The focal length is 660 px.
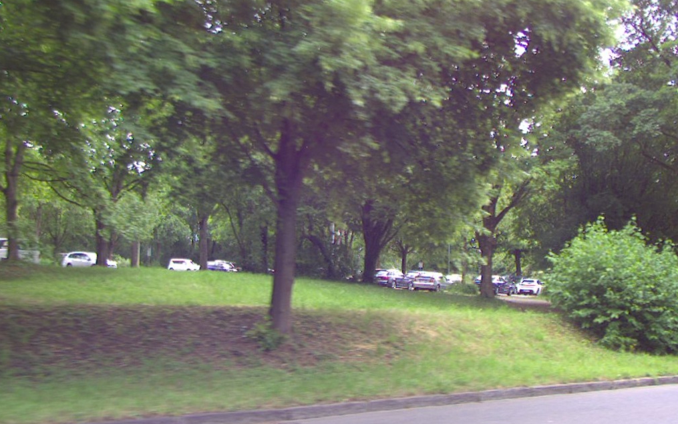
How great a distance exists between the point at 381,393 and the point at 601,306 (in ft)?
35.9

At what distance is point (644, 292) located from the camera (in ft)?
59.2

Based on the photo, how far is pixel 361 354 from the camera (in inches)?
493

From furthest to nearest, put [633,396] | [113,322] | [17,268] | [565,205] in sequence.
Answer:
1. [565,205]
2. [17,268]
3. [113,322]
4. [633,396]

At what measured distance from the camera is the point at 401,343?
549 inches

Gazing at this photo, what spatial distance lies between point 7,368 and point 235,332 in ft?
14.7

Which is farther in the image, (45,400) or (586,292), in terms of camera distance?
(586,292)

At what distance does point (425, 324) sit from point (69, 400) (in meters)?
9.88

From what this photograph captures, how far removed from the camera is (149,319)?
1241 cm

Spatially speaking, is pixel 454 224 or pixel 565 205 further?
pixel 565 205

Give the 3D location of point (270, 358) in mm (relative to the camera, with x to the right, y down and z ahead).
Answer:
(-1215, 2486, 11399)

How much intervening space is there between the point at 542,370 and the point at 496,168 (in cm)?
375

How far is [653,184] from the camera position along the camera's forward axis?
28764 millimetres

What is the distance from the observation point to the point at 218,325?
42.1ft

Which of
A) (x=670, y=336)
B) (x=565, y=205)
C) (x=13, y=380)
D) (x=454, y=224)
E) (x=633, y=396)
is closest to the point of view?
(x=13, y=380)

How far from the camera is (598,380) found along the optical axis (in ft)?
40.8

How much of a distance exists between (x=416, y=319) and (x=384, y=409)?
7387 millimetres

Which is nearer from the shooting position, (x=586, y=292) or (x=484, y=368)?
(x=484, y=368)

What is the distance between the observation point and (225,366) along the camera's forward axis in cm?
1063

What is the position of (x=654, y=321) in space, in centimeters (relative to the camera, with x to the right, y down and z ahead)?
(816, 278, 1772)

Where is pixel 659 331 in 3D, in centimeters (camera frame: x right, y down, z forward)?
(836, 306, 1784)

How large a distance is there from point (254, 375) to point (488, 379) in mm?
3944

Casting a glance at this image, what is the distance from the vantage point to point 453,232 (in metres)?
15.5
